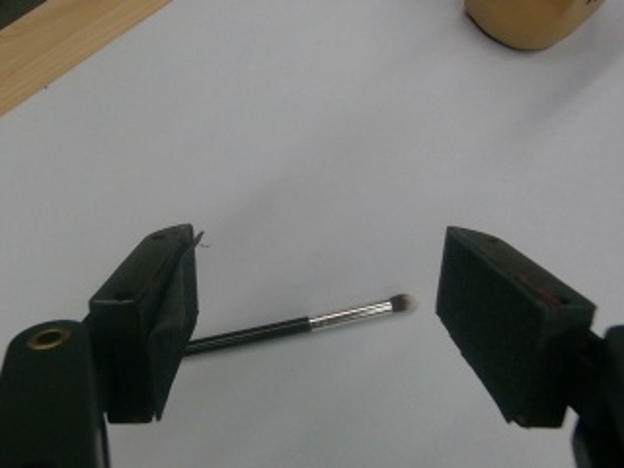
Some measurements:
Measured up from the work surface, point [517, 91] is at 0 centimetres.
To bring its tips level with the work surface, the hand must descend 10 centimetres.
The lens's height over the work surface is 21 centimetres.
